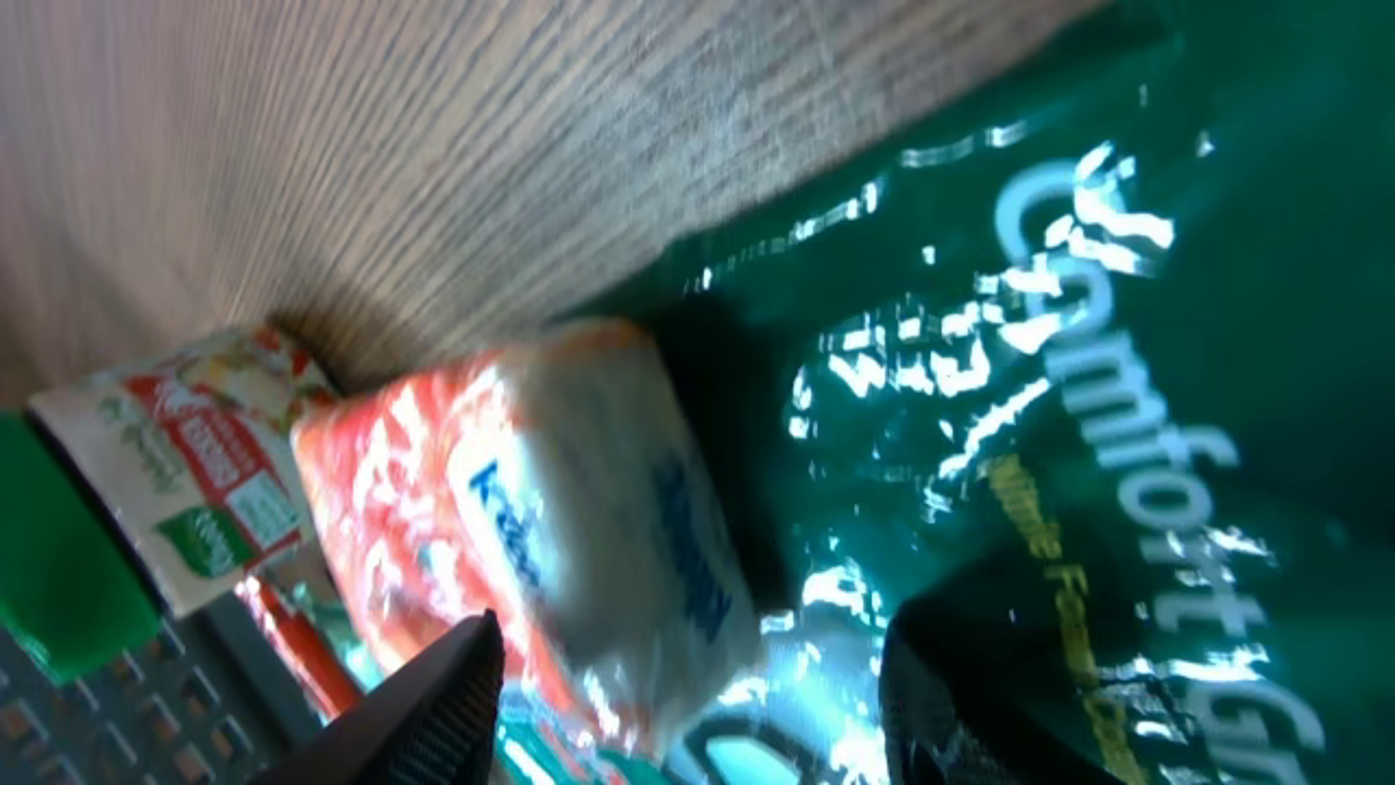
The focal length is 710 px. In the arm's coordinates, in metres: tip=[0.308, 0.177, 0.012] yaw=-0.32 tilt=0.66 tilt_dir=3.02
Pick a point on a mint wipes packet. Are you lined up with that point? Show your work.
Mint wipes packet: pixel (1025, 345)
Where the gripper would land if it went straight down: (689, 649)
Error right in the picture ≈ 0.026 m
Error up in the picture ≈ 0.045 m
Picture right, in the arm's axes = (cos(yaw), sin(yaw)) = (cos(-0.32), sin(-0.32)) = (0.949, -0.315)
Picture up, in the arm's axes = (-sin(yaw), cos(yaw)) = (0.315, 0.949)
Move = error right · picture right + error up · picture up = 0.026 · (0.949, -0.315) + 0.045 · (0.315, 0.949) = (0.039, 0.035) m
Goal = tip + move = (0.308, 0.177) + (0.039, 0.035) = (0.347, 0.212) m
Distance to move = √(0.039² + 0.035²) = 0.052 m
Lined up (within 0.02 m)? 0.052 ≥ 0.02, so no
